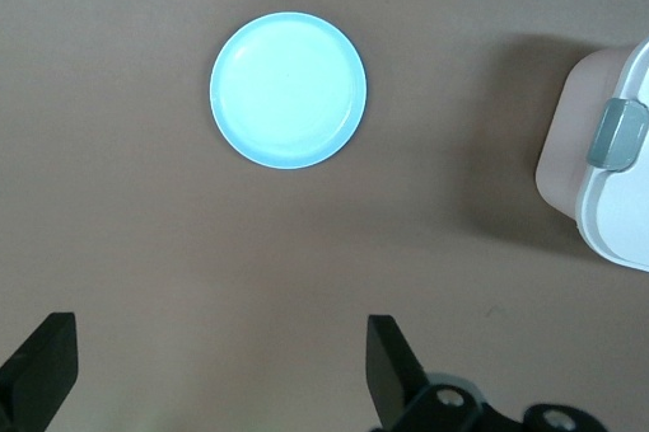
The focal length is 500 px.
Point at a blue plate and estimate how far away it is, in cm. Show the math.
Location: (289, 84)
Edge pixels: (210, 90), (365, 90)
Apparent size = 365 - 210 = 155 px
Real size ≈ 18.5 cm
Depth = focal length · real size / apparent size = 500 · 18.5 / 155 = 59.7 cm
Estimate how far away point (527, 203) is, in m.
0.62
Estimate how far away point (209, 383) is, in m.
0.68
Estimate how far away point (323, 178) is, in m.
0.62
